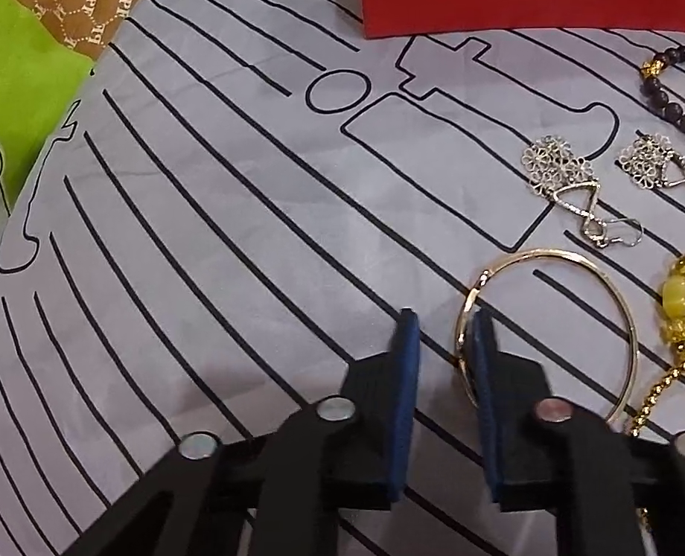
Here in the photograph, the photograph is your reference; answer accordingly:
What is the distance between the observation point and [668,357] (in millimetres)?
111

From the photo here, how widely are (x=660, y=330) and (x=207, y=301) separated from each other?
0.141 meters

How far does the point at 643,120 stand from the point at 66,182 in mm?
244

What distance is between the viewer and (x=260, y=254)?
0.146 m

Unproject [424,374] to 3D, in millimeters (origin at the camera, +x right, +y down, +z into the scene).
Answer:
(22, 27, 125)

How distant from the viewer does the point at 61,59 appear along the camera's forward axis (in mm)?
247

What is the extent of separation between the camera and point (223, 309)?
14.1 cm

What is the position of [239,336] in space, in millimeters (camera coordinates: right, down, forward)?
(-32, 18, 138)

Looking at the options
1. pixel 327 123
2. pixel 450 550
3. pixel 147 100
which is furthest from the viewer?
pixel 147 100

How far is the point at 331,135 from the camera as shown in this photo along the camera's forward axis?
16.0cm

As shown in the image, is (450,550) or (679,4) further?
(679,4)

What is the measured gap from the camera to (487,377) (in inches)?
3.58

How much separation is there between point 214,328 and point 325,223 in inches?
1.94

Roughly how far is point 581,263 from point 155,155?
6.37 inches

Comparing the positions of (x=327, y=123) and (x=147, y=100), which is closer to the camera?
(x=327, y=123)

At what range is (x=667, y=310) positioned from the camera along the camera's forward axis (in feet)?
0.374

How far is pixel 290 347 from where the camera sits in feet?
0.439

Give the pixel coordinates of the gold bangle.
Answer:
(547, 332)
